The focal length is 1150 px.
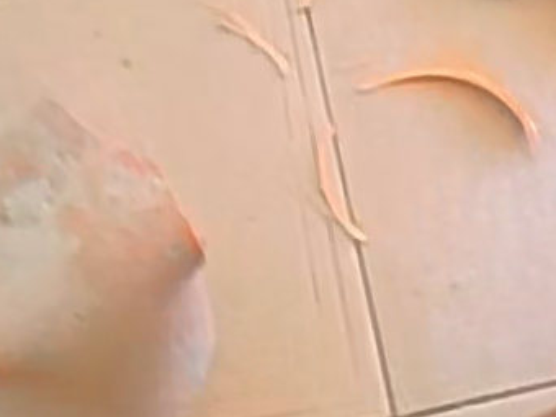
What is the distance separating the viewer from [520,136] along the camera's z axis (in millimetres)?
575

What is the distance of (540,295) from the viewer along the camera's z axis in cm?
52.9

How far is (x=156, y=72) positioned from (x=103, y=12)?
0.157ft

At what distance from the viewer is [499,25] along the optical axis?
24.07 inches

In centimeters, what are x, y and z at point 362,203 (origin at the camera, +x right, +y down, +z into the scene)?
(4.2, -0.3, 56.7)

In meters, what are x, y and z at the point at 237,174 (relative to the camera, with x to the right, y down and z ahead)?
(-0.020, -0.018, 0.585)

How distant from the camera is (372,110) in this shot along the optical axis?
593mm

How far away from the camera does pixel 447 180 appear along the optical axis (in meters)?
0.569

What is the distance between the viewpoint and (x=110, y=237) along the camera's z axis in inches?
16.97

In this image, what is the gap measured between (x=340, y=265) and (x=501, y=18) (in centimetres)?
17.2

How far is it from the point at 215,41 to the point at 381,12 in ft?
0.305

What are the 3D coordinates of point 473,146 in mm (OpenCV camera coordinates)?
(99, -31, 576)

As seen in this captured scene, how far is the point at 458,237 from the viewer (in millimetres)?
551

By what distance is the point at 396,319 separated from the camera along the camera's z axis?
0.534 meters

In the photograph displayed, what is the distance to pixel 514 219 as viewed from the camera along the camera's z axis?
552 millimetres
